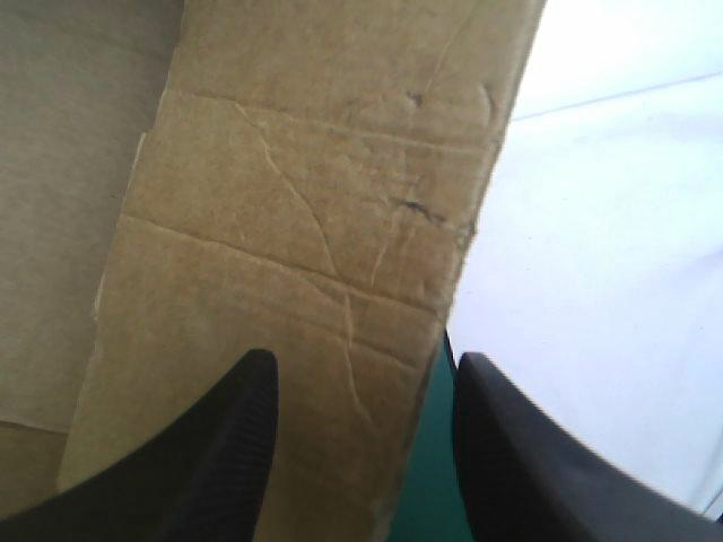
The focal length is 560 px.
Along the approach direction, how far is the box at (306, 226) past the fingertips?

1.9cm

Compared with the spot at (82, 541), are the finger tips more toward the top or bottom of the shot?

Top

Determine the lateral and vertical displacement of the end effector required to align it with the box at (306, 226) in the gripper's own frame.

Left by 1.4cm, up by 3.2cm

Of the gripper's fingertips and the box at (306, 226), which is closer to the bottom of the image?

The gripper's fingertips

